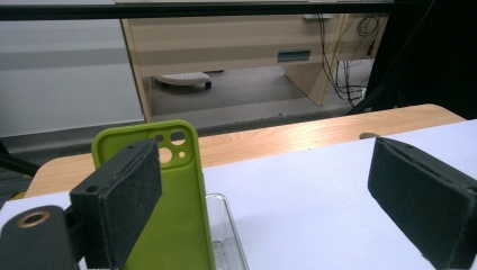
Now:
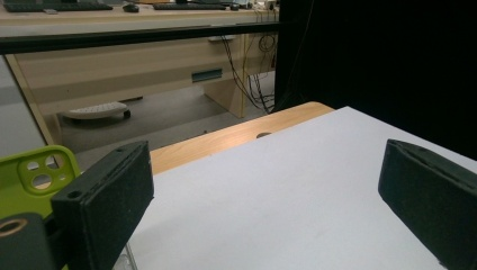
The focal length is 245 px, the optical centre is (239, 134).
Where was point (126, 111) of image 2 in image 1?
[208, 82]
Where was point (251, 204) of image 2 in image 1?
[357, 218]
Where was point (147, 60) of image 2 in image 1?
[238, 34]
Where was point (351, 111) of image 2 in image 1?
out of view
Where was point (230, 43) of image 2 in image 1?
[326, 23]
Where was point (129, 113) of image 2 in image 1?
[210, 84]
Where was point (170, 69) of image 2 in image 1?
[258, 45]
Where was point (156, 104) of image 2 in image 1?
[236, 79]
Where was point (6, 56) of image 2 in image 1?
[122, 20]
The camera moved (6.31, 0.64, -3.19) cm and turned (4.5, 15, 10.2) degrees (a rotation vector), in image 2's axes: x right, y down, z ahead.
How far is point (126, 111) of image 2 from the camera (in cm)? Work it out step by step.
Same point in image 1: (208, 82)
Lens distortion: small
Without the rotation = (208, 82) rotated by (-4.5, -15, -10.2) degrees = (132, 111)
Shift in x = 132 − 126 = 6 px, too small to triangulate
Depth ≈ 177.3 cm
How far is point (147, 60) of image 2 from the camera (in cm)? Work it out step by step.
Same point in image 1: (238, 34)
Lens distortion: small
Without the rotation = (238, 34) rotated by (-4.5, -15, -10.2) degrees = (157, 59)
Shift in x = 157 − 147 = 10 px
Pixels from centre = 157 − 239 = -82 px
Depth = (focal length × move right − pixels from centre × move ahead) / shift = (245 × 6.31 − (-82) × (-3.19)) / 10 = (1545.95 − 261.58) / 10 = 1284.37 / 10 = 128.4 cm
